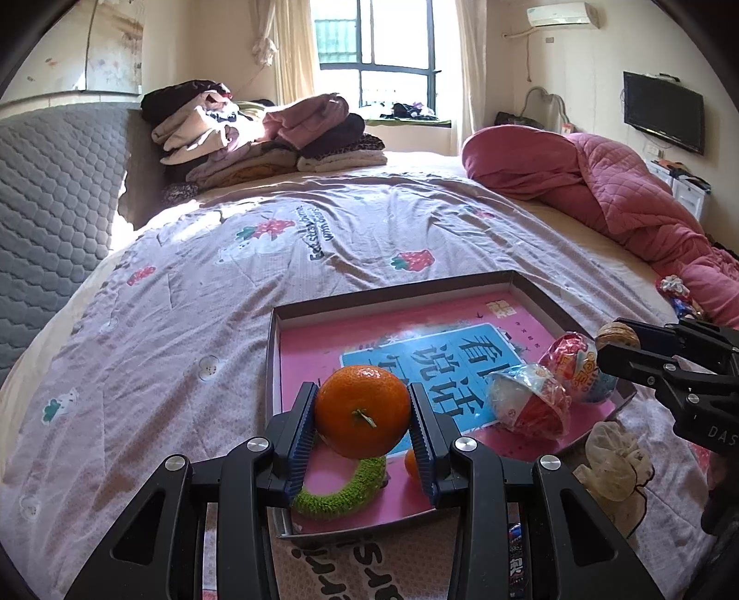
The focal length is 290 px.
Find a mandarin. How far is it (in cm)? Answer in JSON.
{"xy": [363, 405], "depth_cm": 9.7}
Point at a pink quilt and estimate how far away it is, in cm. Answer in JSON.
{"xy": [591, 177], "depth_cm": 54.9}
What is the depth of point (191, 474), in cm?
6.3
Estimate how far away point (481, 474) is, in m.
0.064
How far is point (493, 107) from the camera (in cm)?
223.1
